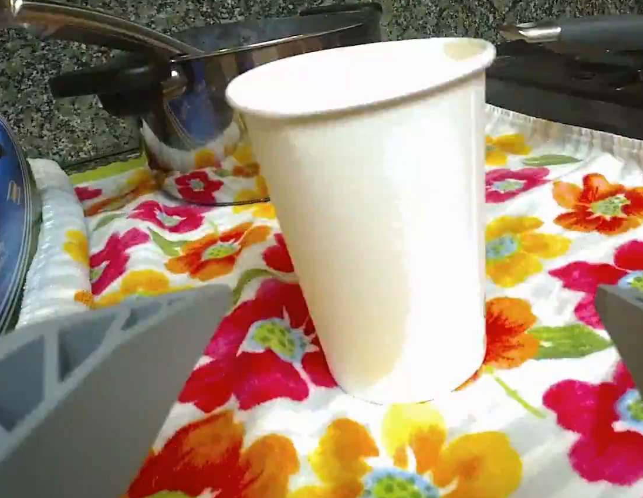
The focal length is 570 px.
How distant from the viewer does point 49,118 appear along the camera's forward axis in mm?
569

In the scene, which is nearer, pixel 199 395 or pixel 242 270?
pixel 199 395

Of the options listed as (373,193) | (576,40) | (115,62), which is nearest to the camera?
(373,193)

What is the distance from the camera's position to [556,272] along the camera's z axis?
0.788ft

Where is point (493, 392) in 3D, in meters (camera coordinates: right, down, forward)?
(0.056, 0.048, 0.189)

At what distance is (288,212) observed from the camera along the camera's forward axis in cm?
16.6

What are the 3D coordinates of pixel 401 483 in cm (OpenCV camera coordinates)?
(2.2, 6.6, 16.6)

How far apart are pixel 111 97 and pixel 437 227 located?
0.240 metres

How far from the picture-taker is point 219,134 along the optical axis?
0.370 m

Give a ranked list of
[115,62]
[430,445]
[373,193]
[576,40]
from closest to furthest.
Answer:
[373,193]
[430,445]
[576,40]
[115,62]

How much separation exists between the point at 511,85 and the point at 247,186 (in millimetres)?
266

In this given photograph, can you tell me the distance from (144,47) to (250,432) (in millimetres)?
220

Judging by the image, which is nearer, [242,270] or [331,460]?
[331,460]

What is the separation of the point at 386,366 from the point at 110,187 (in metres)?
0.355

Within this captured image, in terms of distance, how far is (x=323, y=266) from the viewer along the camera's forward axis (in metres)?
0.171

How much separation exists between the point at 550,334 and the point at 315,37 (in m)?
0.232

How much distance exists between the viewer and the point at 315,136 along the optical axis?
141 mm

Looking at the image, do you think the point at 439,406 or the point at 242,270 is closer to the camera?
the point at 439,406

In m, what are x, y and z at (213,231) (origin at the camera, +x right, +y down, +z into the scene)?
(-0.066, -0.009, 0.356)

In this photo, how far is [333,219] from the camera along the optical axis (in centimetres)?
15.7

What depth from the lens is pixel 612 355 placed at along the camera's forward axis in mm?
189

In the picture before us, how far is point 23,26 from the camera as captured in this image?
252 millimetres

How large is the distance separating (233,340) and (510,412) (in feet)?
0.367
